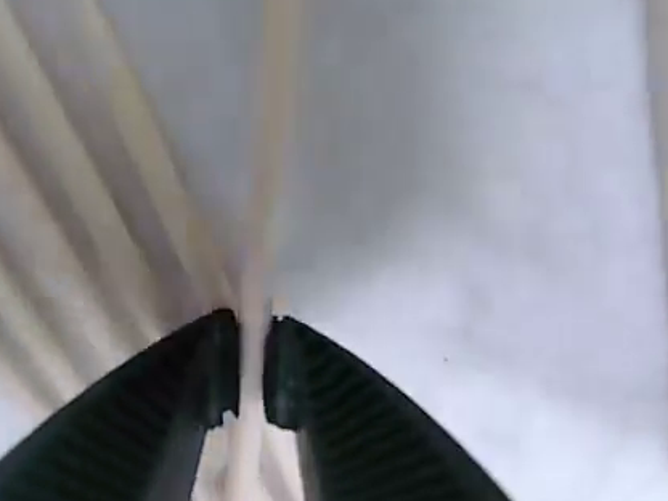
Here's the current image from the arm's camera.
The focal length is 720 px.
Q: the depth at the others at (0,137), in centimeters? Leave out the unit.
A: 12.4
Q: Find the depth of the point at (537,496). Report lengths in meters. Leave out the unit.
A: 0.186
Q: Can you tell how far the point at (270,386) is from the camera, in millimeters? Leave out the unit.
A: 124
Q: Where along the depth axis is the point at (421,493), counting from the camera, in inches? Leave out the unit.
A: 3.6
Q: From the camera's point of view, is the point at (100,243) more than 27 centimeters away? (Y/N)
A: N
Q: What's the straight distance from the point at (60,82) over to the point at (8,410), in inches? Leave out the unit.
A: 2.8
